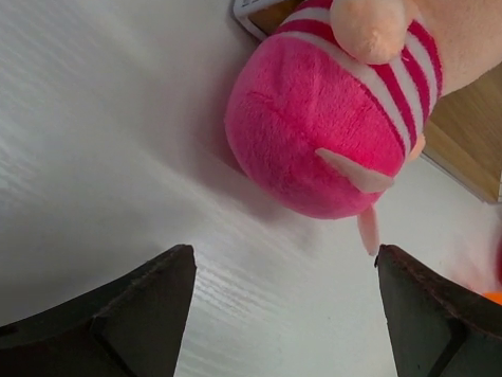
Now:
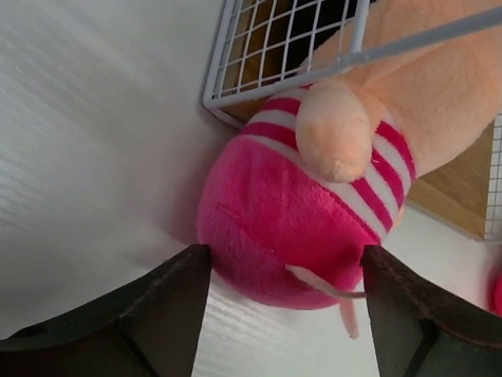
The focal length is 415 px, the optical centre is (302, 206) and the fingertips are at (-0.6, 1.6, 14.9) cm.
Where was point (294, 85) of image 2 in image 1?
out of view
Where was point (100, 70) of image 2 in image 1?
out of view
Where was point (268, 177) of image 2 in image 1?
[301, 64]
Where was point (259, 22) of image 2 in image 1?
out of view
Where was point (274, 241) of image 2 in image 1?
[305, 124]
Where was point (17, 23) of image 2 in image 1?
out of view
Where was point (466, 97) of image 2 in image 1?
out of view
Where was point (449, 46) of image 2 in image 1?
out of view
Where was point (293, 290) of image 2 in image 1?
[320, 179]
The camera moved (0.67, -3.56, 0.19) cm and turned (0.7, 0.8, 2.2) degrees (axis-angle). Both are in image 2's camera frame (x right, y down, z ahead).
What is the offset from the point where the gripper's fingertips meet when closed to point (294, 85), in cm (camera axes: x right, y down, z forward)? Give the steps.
Match in image 1: out of view, so can't triangulate
Depth by eye ≈ 13.7 cm
Right of the camera = (x - centre x) · depth / focal length = (294 - 302) · 13.7 / 415 = -0.3 cm
Down from the camera = (y - centre y) · depth / focal length = (85 - 206) · 13.7 / 415 = -4.0 cm
From the fingertips = (right, down, depth) - fingertips = (-0.3, -4.0, 13.7) - (-0.6, 1.6, 14.9) = (0.3, -5.6, -1.2) cm
Between the fingers? no
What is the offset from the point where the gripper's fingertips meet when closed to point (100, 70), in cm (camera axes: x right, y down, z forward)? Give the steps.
Match in image 1: out of view, so can't triangulate
Depth by eye ≈ 14.9 cm
Right of the camera = (x - centre x) · depth / focal length = (100 - 302) · 14.9 / 415 = -7.3 cm
Down from the camera = (y - centre y) · depth / focal length = (70 - 206) · 14.9 / 415 = -4.9 cm
From the fingertips = (right, down, depth) - fingertips = (-7.3, -4.9, 14.9) - (-0.6, 1.6, 14.9) = (-6.7, -6.5, 0.0) cm
Between the fingers? no
